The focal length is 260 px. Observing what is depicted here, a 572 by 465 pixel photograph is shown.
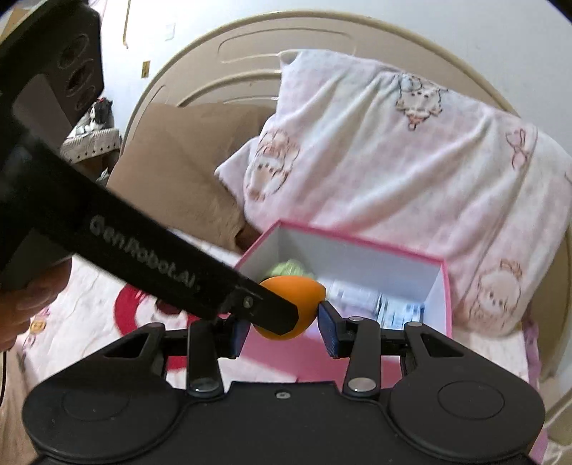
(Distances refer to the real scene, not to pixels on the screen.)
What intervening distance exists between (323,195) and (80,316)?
0.486m

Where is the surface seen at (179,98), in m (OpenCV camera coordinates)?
(-0.342, -0.505, 0.746)

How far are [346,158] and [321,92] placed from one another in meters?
0.127

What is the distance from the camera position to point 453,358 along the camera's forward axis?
0.202ft

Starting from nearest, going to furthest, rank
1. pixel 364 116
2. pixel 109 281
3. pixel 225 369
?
pixel 225 369 < pixel 364 116 < pixel 109 281

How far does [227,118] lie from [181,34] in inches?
23.01

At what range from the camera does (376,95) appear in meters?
0.375

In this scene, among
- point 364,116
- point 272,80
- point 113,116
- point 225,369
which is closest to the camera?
point 225,369

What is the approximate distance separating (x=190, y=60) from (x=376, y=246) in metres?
0.783

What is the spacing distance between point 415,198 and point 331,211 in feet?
0.486

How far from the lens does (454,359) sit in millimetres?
61

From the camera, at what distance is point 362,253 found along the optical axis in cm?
41.4

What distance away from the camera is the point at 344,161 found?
42.9cm

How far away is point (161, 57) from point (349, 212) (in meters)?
1.029

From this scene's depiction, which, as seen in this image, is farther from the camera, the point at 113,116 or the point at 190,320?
the point at 113,116

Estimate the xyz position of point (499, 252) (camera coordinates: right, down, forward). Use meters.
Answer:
(0.349, 0.004, 0.325)

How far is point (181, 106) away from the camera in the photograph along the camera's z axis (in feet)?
2.475

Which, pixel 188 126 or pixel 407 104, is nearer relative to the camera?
pixel 407 104

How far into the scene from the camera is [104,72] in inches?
42.91

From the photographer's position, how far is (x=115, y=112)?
1.149 meters

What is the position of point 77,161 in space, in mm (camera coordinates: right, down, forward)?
(-1079, -468, 1055)

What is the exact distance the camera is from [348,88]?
390 mm

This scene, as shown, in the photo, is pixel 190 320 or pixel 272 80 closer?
pixel 190 320
